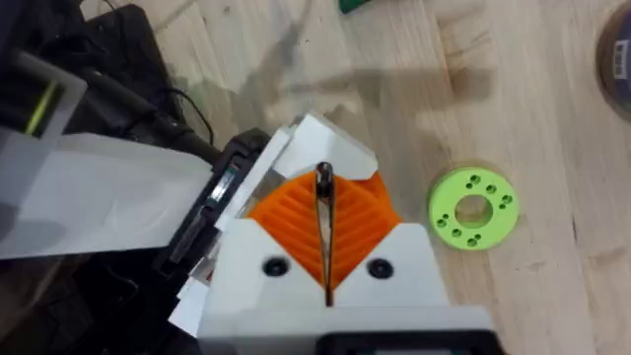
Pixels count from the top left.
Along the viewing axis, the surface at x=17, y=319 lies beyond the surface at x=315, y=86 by 63.7 centimetres.
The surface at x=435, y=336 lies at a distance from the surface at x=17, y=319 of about 133.3 centimetres.
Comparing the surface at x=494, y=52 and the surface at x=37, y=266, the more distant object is the surface at x=37, y=266.
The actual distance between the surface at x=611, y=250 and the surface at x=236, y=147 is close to 41.1 centimetres.
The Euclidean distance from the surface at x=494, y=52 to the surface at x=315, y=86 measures 17.9 centimetres.
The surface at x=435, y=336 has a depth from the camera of 9.3 centimetres.
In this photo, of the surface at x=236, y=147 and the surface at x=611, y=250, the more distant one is the surface at x=611, y=250.
